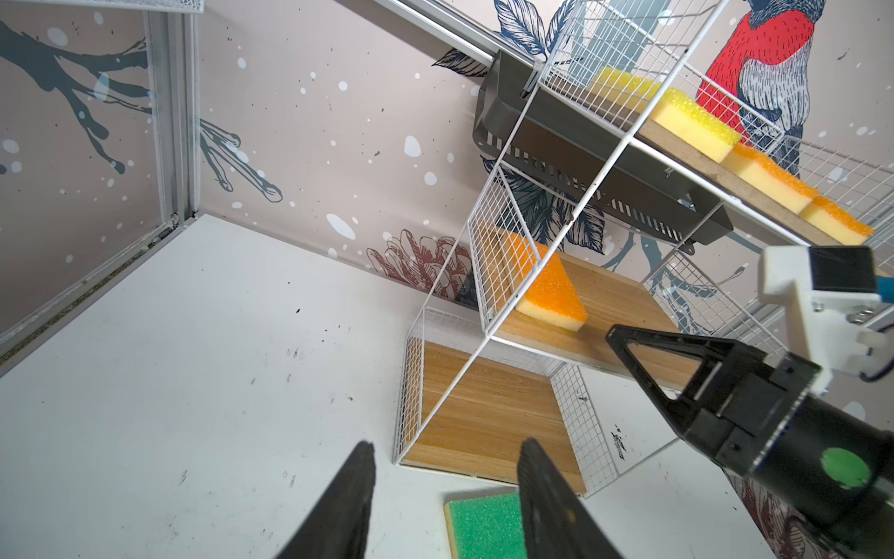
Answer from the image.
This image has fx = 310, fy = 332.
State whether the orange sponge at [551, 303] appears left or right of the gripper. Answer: Right!
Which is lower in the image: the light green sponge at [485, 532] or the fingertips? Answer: In the image, the light green sponge at [485, 532] appears lower than the fingertips.
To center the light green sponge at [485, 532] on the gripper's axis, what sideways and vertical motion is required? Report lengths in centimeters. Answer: Go 5.0 cm right and 33.0 cm down.
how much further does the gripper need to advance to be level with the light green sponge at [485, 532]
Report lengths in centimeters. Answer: About 13.9 cm along the axis.
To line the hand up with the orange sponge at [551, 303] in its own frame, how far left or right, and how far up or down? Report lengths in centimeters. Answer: It's 10.3 cm right and 7.0 cm down in the gripper's frame.
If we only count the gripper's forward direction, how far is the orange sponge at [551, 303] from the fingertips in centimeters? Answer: About 19.0 cm.
